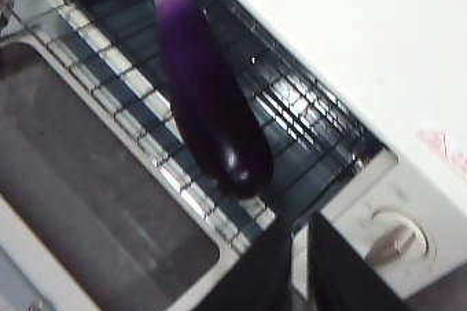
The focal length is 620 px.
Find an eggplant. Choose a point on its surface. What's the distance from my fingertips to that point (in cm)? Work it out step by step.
Where the fingertips would meet: at (301, 232), depth ≈ 12.3 cm
Eggplant: at (220, 130), depth ≈ 40.6 cm
Ahead = object depth - fingertip depth = 40.6 - 12.3 = 28.3 cm
Right of the fingertips ≈ -5.1 cm
Down from the fingertips ≈ 0.1 cm
Straight-line distance = √(ahead² + right² + down²) = √(28.3² + (-5.1)² + 0.1²) = 28.8 cm
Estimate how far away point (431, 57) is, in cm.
38.9
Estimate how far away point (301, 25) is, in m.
0.356
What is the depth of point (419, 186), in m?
0.332
